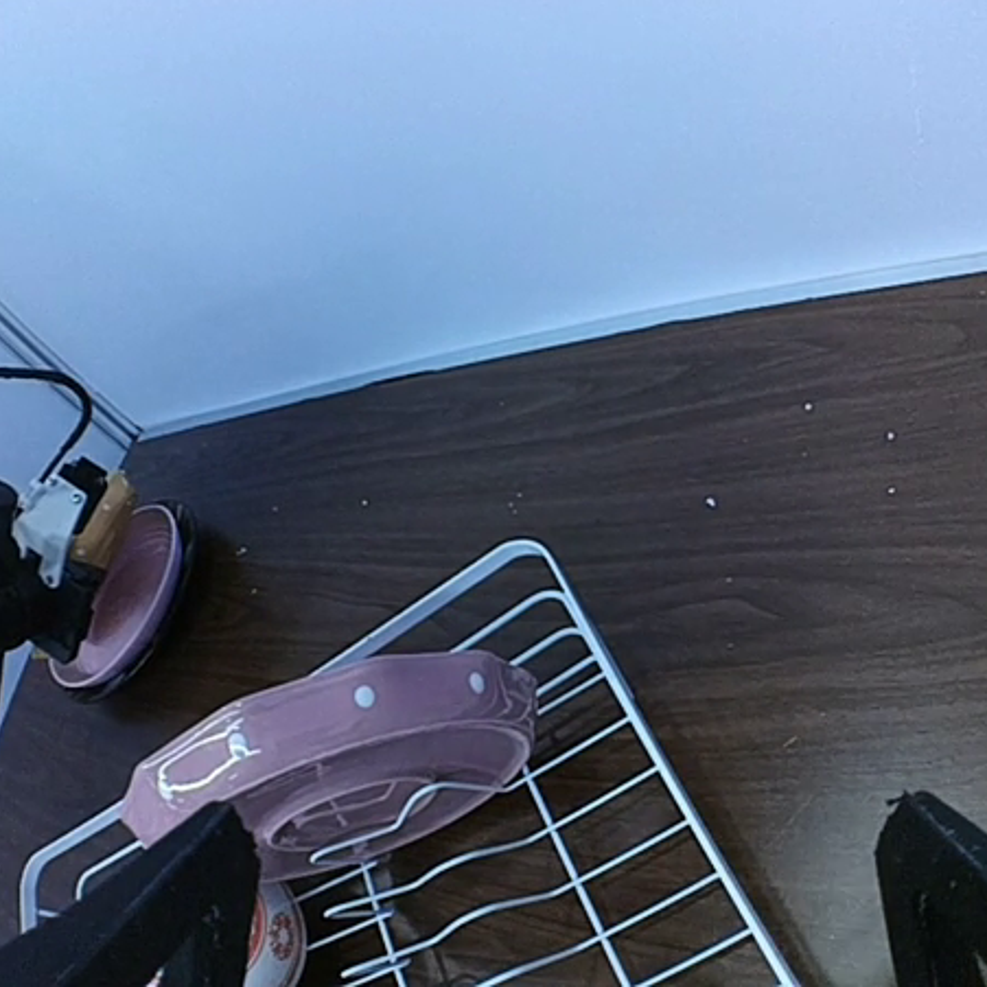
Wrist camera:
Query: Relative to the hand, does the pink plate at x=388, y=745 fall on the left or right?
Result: Left, no doubt.
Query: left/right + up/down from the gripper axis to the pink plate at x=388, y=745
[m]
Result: Go 0.062 m left and 0.103 m down.
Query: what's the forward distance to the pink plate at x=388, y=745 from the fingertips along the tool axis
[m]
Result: Close to 0.120 m.
